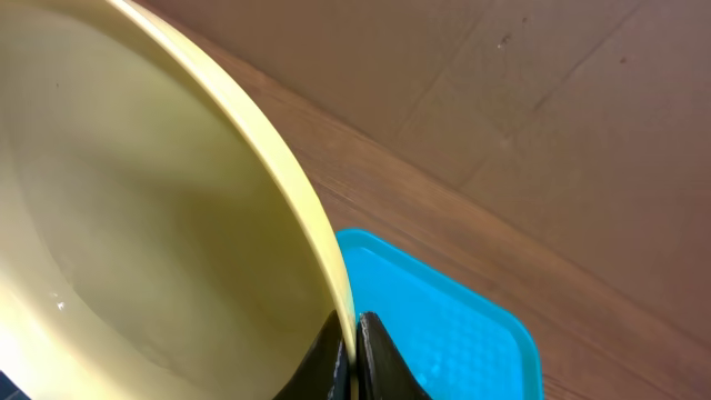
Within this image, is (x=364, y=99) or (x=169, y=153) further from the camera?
(x=364, y=99)

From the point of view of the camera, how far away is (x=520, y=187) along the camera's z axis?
596 millimetres

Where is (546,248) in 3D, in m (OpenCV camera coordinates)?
(0.348, 0.089, 0.644)

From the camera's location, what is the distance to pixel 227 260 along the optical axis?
4.35 inches

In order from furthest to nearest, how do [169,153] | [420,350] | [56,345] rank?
1. [420,350]
2. [56,345]
3. [169,153]

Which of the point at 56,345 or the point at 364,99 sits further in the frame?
the point at 364,99

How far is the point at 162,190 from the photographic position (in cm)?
10.8

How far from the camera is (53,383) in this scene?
0.486 ft

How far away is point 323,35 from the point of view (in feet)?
1.785

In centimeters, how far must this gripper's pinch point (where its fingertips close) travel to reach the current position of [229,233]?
4.4

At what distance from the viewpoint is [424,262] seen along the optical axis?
19.13 inches

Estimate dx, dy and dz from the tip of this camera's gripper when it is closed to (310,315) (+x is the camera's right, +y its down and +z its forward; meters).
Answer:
(-0.012, -0.002, 0.007)

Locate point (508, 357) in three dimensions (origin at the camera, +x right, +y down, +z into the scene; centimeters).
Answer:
(19.2, 19.5, 44.0)

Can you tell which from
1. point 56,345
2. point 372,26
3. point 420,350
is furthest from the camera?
point 372,26

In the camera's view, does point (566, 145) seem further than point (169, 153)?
Yes

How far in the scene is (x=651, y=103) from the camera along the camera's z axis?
46.9 cm

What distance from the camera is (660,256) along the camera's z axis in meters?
0.594

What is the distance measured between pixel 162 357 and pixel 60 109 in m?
0.099

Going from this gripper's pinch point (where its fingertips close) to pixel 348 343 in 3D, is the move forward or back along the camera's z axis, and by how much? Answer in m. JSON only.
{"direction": "back", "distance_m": 0.021}

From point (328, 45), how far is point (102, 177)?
494 millimetres

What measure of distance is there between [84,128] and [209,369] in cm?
9.5

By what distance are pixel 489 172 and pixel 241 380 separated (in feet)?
1.792

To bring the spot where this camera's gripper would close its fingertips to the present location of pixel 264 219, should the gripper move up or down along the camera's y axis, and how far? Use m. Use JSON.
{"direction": "up", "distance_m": 0.029}

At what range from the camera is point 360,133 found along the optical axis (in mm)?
612

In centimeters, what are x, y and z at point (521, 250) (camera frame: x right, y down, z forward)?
(28.5, 8.7, 60.3)

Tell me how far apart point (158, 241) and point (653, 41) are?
22.32 inches

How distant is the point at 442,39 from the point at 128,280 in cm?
48.9
